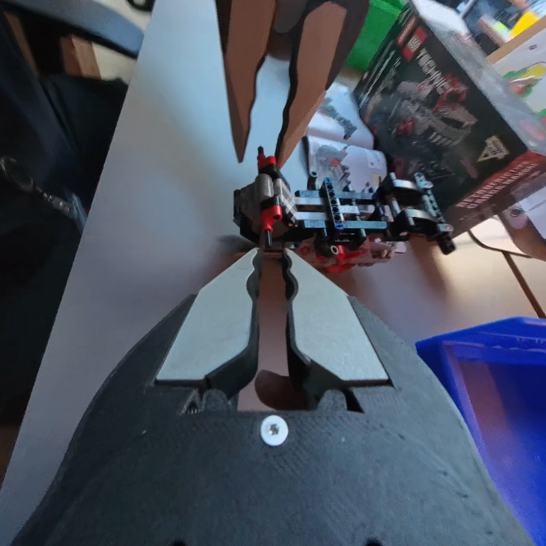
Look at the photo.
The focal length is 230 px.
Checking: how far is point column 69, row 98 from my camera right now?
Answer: 35.6 centimetres
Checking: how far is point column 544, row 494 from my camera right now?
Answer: 21.9 centimetres
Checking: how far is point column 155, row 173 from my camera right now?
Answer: 24.2 centimetres
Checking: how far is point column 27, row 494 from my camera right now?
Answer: 12.7 centimetres
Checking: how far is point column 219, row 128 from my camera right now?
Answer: 30.3 centimetres
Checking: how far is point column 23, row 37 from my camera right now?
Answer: 38.1 centimetres
